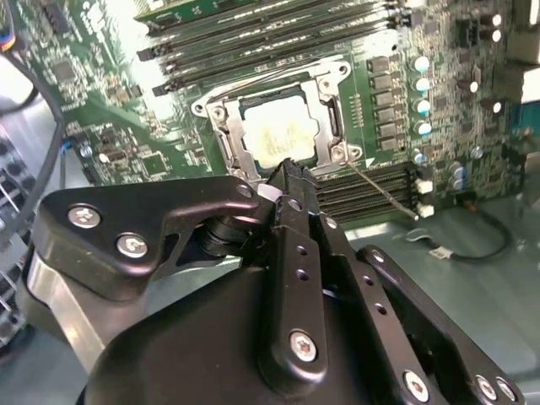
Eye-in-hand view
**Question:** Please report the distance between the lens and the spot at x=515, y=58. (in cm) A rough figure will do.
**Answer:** 19 centimeters

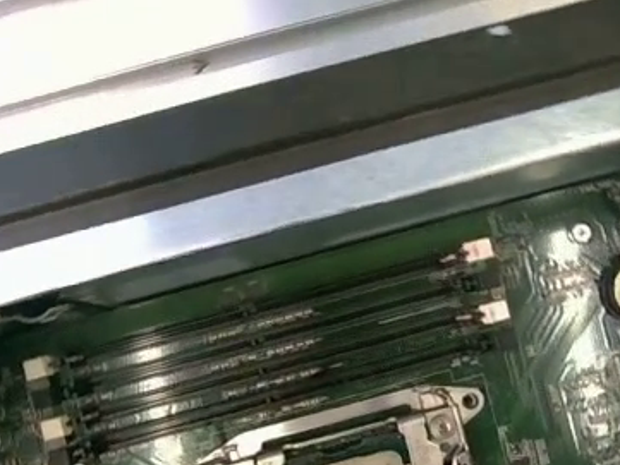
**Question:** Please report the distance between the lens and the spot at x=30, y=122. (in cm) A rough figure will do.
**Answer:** 27 centimeters

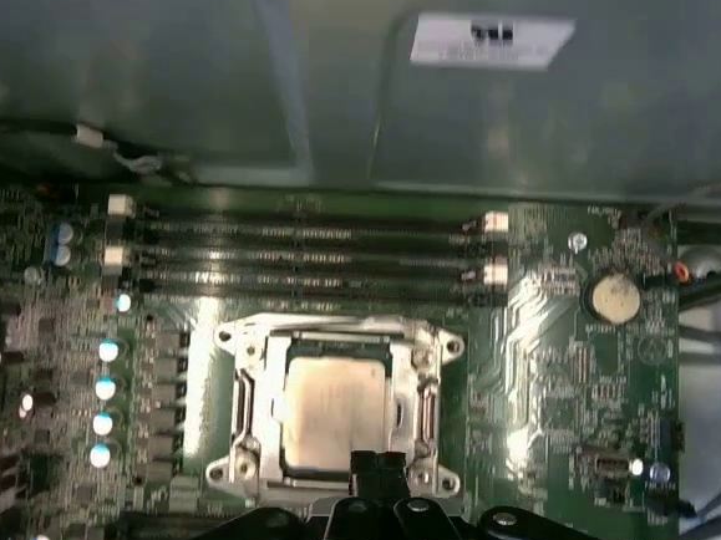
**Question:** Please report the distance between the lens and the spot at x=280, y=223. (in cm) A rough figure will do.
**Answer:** 21 centimeters

